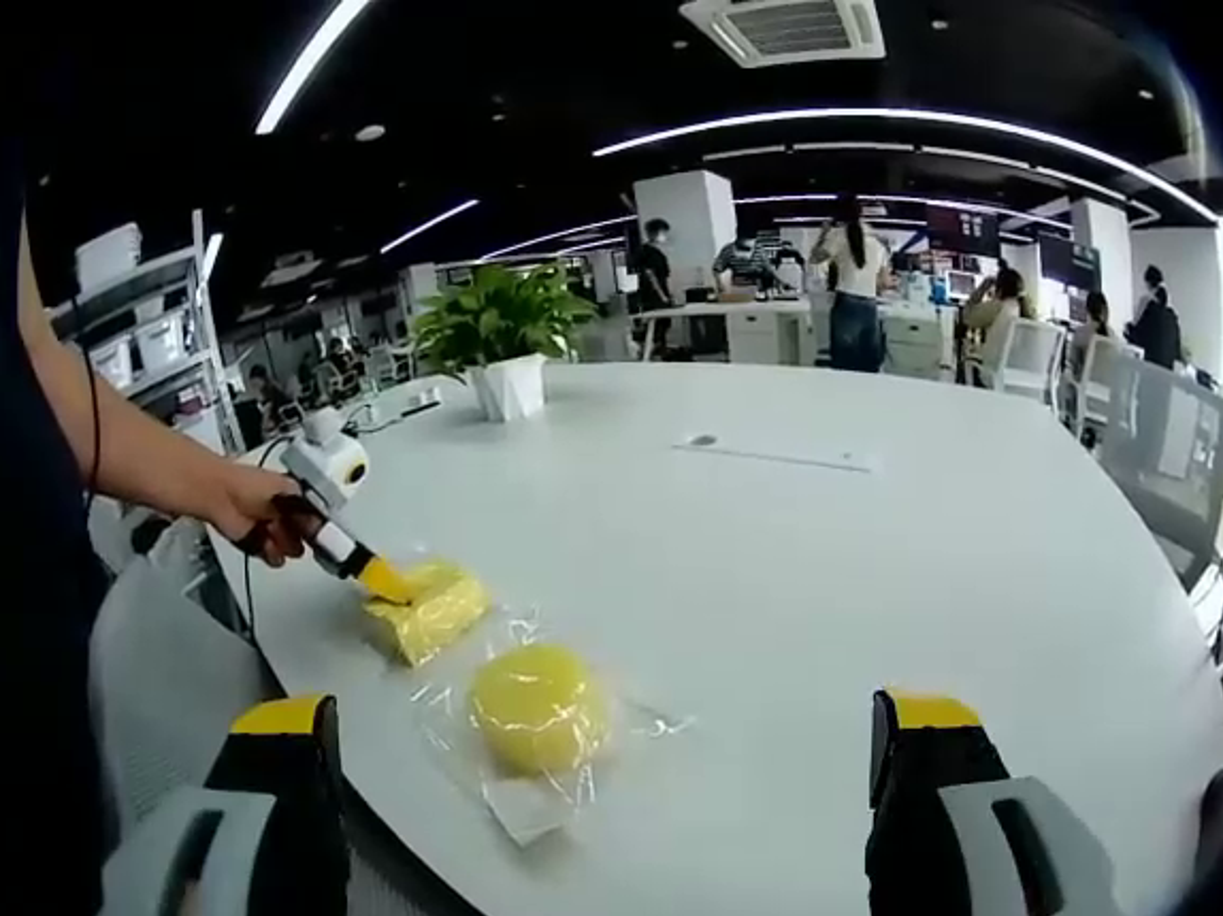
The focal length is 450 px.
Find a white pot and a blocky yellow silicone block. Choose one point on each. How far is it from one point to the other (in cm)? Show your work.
White pot: at (510, 393), depth ≈ 88.9 cm
Blocky yellow silicone block: at (412, 633), depth ≈ 31.4 cm
Difference across the image ≈ 33.1 cm
Depth difference = 88.9 - 31.4 = 57.5 cm
Distance = √(difference across the image² + depth difference²) = √(33.1² + 57.5²) = 66.3 cm
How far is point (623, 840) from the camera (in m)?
0.178
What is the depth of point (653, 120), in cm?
296.1
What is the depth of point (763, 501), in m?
0.480
